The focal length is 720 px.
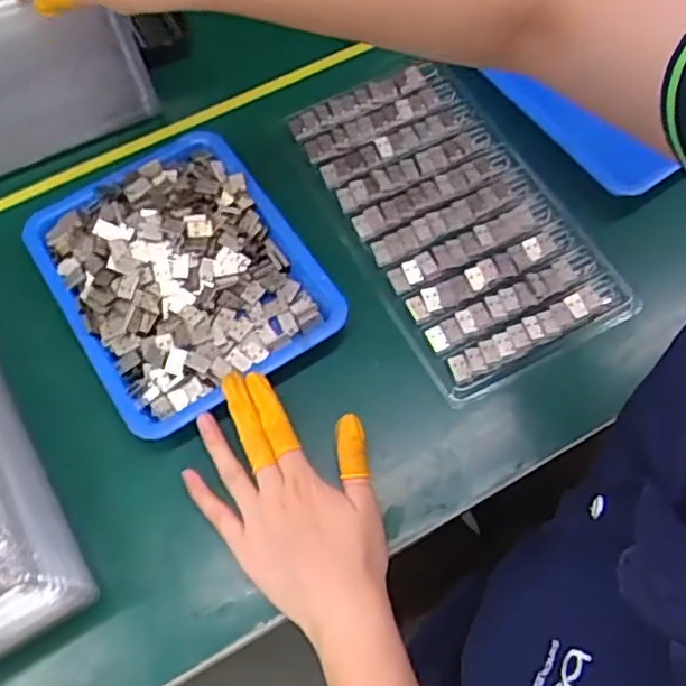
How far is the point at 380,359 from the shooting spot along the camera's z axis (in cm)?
51.9

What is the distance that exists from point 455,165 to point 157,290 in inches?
10.03

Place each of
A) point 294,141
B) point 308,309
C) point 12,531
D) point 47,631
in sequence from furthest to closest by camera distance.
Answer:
point 294,141
point 308,309
point 47,631
point 12,531

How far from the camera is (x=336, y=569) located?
0.429 m

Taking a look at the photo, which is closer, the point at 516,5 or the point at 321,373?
the point at 516,5

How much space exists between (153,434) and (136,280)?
11.5cm

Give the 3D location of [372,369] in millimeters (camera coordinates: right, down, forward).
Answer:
(21, 19, 517)

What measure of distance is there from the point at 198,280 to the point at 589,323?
0.288 metres

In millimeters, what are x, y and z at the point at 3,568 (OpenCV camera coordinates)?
(-188, 125, 400)

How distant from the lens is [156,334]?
51.1 cm

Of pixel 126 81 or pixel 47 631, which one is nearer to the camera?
pixel 47 631

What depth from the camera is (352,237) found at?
1.807ft

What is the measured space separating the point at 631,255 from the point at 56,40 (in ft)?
1.491

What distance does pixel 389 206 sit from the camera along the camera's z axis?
565mm

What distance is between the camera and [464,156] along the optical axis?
1.900 feet

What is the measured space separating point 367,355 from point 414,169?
0.162 m

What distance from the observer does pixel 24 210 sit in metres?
0.602

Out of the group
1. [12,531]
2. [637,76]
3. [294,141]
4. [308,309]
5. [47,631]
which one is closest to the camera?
[637,76]

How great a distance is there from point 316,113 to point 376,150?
6.2cm

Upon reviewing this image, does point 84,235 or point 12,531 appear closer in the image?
point 12,531

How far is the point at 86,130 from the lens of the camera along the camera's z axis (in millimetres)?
603

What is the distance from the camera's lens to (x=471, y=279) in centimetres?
53.7

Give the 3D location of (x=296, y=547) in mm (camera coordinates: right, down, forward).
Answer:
(-29, 125, 441)
